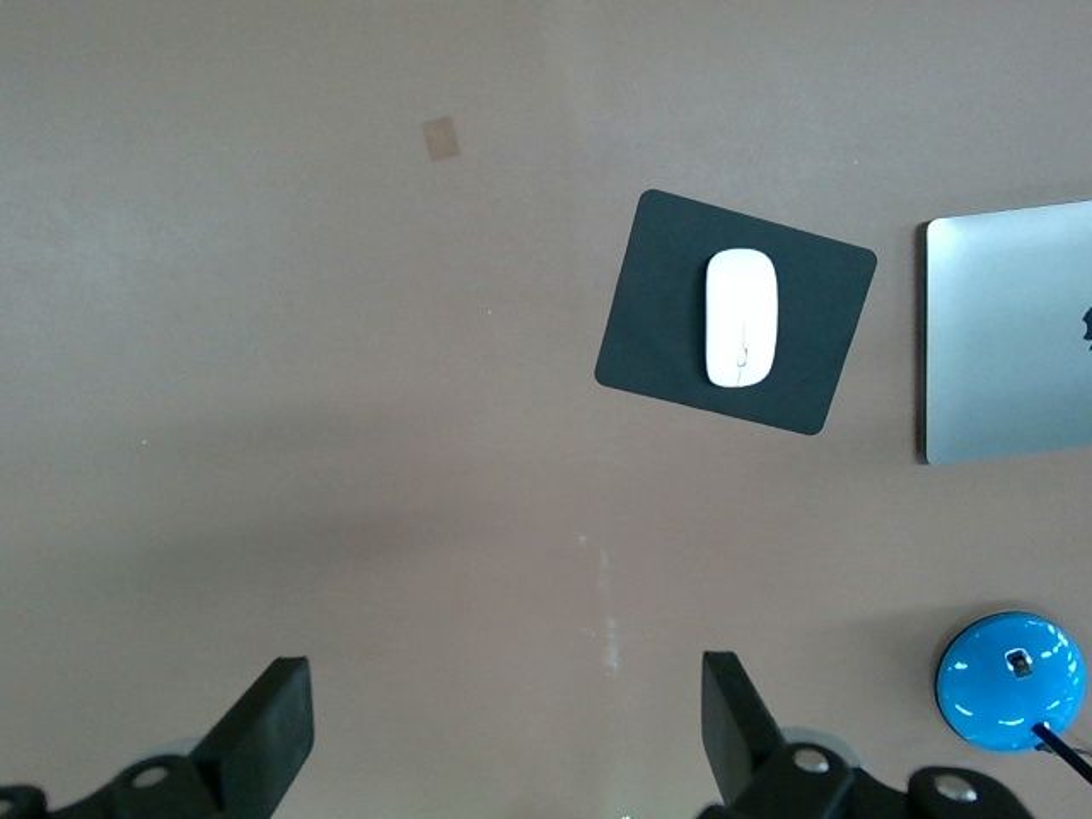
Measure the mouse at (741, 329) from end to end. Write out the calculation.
Physical size ≈ 11.3 cm
Opposite edges: (741, 248), (741, 386)
Apparent size = 386 - 248 = 138 px
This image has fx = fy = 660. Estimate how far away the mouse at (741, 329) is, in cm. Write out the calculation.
Distance = focal length × physical size / apparent size = 660 × 11.3 / 138 = 54.0 cm
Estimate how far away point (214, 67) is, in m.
0.494
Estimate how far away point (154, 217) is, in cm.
51.3
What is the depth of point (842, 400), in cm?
57.6
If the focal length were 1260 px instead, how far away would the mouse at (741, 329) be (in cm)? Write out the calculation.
Distance = focal length × physical size / apparent size = 1260 × 11.3 / 138 = 103.2 cm
